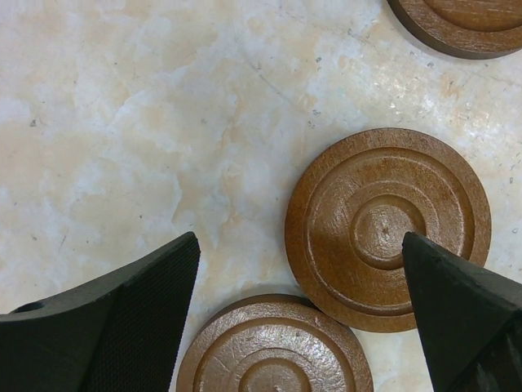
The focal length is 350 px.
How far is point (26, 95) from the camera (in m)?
0.191
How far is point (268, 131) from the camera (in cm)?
19.3
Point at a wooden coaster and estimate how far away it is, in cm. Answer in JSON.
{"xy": [389, 185], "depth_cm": 18.7}
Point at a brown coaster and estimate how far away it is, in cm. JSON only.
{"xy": [483, 28], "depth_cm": 17.9}
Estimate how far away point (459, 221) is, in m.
0.188
